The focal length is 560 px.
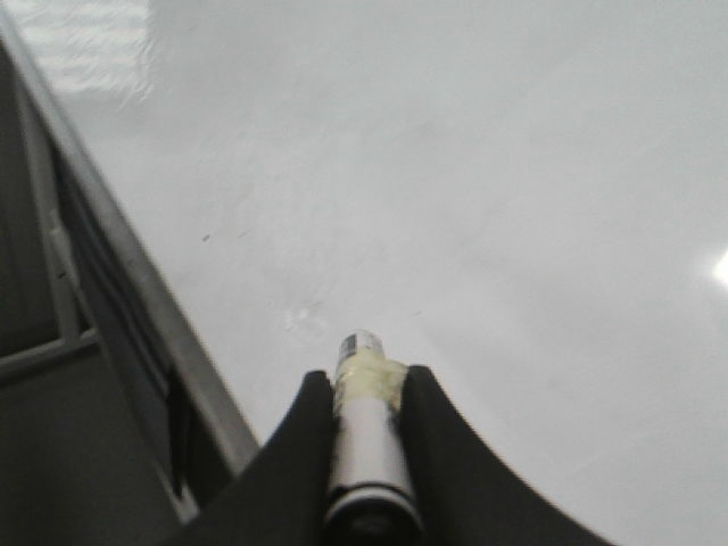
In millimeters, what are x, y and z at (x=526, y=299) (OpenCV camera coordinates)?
(76, 19, 269)

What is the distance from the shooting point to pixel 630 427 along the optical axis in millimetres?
233

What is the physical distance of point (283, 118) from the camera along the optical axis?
0.379 metres

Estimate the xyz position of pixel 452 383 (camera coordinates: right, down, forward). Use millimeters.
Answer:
(40, 59, 269)

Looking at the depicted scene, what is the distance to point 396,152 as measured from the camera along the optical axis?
331 millimetres

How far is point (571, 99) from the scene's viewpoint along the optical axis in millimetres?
298

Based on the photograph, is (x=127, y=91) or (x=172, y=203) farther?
(x=127, y=91)

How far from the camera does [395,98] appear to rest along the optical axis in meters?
0.346

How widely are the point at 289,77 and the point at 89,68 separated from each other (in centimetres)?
22.2

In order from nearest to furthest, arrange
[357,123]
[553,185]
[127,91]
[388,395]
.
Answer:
1. [388,395]
2. [553,185]
3. [357,123]
4. [127,91]

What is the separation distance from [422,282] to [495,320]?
0.044 meters

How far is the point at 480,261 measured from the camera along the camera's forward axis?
285 mm

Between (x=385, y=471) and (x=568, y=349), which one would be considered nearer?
(x=385, y=471)

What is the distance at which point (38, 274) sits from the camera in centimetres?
111.5

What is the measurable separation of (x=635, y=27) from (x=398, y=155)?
0.141 meters

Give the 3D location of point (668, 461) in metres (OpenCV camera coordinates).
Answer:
(0.119, 0.080, 0.223)

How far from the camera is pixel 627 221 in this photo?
0.263 meters

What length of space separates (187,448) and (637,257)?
1.682 feet

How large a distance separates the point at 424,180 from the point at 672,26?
5.83 inches

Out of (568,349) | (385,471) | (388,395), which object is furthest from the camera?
(568,349)

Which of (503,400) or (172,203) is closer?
(503,400)

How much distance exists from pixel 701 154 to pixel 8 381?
1363 mm

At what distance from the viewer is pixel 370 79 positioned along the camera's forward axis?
36.0 cm
